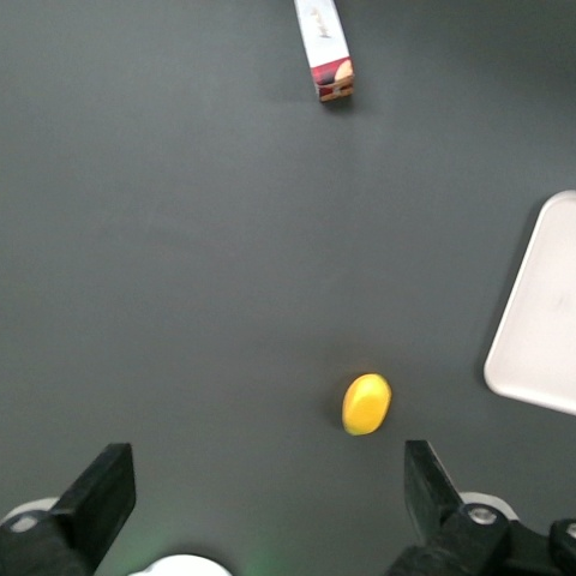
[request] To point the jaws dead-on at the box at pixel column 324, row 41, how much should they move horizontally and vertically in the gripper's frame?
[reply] 3.7cm right, 24.2cm up
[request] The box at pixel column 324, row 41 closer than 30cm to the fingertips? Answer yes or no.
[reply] no
